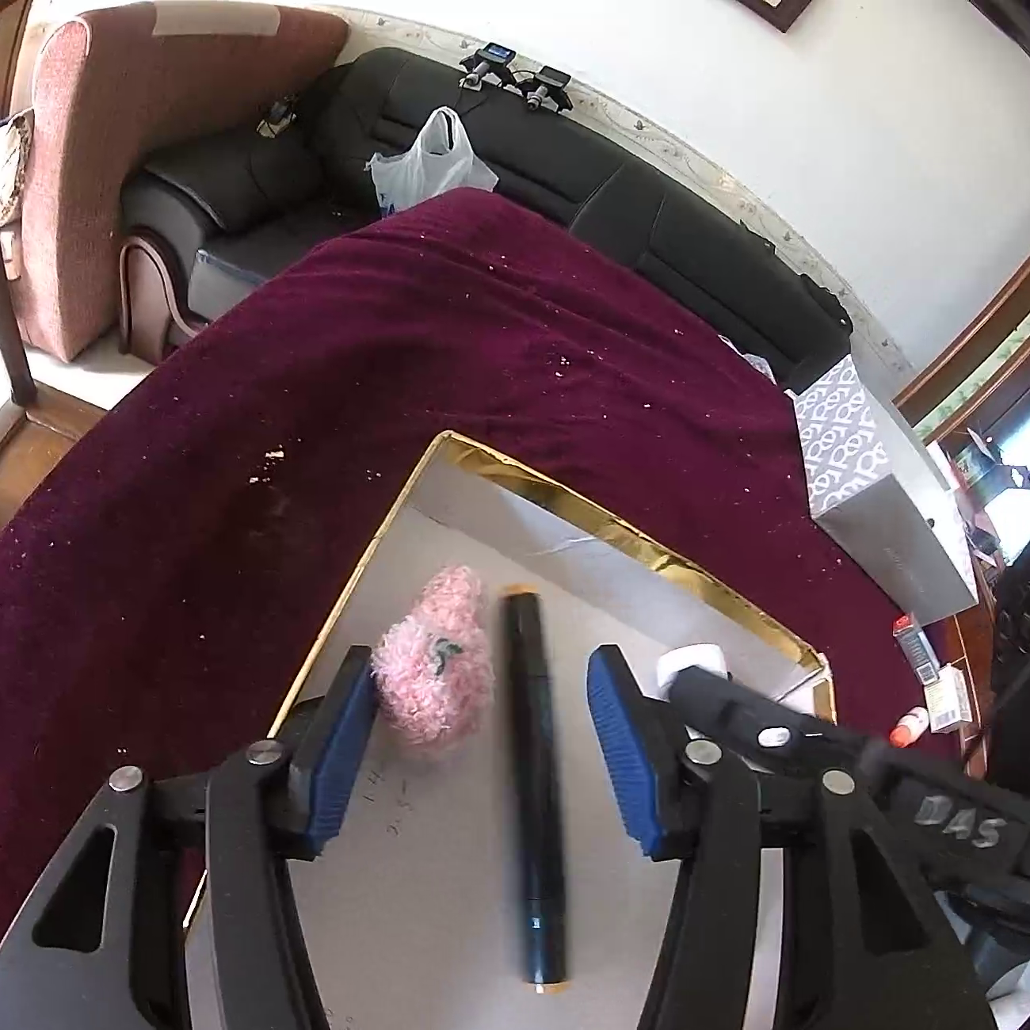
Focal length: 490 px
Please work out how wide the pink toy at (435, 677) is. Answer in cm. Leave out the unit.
3.0
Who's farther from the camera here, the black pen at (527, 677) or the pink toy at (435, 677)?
black pen
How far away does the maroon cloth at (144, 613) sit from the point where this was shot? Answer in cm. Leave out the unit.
11.9
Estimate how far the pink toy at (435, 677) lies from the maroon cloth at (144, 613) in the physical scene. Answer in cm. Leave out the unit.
9.0
